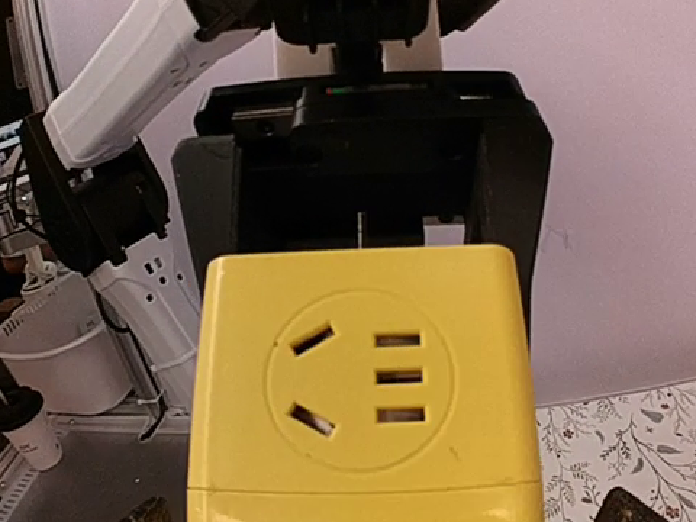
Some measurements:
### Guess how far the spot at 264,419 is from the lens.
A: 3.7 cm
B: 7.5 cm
B

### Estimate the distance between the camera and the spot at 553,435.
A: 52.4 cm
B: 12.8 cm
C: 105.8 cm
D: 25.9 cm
A

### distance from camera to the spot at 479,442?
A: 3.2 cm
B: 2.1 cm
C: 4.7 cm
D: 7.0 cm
D

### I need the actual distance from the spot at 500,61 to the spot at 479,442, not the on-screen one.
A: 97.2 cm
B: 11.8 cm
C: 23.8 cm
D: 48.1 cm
D

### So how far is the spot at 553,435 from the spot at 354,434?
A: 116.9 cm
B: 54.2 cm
B

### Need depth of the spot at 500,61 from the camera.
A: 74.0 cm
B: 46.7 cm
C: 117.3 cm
B

